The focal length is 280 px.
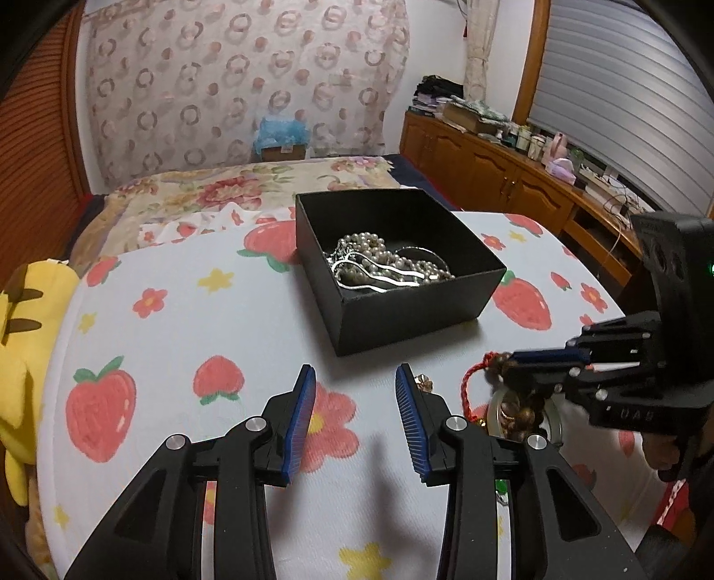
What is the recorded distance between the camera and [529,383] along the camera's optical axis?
0.14 metres

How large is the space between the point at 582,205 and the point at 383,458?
1.34 m

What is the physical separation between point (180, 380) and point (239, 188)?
100.6cm

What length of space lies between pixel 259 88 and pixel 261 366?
1975 mm

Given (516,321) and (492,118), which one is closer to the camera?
(516,321)

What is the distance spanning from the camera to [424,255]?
256 millimetres

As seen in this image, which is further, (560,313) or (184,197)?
(184,197)

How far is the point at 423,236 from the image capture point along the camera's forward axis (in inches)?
10.54

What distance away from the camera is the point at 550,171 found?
1.03 metres

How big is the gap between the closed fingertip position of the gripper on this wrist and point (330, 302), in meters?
0.05

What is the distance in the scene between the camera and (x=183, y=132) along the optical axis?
51.23 inches

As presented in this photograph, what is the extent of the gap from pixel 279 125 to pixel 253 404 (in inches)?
77.90

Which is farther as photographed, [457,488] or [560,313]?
[560,313]

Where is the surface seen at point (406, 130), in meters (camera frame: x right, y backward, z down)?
(0.405, -1.904, -1.422)

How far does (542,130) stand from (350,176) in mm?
1433

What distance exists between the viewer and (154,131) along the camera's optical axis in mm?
1184

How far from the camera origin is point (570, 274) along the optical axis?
304mm

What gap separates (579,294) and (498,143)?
1525 mm

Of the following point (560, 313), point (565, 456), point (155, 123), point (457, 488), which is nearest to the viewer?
point (457, 488)

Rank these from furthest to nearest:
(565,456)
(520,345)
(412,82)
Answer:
1. (412,82)
2. (520,345)
3. (565,456)

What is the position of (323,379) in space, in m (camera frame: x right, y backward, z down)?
(-0.021, -0.170, 0.048)

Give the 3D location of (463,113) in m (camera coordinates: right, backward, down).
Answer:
(0.669, -1.321, -1.189)

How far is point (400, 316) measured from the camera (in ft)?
0.56

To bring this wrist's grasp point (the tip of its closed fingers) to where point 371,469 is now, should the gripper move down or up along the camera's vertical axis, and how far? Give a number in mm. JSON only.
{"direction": "down", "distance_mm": 58}

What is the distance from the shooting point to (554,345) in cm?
21.2

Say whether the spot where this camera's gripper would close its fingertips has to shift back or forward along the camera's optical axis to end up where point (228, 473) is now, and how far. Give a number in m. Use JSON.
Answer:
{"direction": "back", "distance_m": 0.075}

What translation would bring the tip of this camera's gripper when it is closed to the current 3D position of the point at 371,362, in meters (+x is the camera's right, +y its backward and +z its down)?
(0.010, -0.052, 0.005)
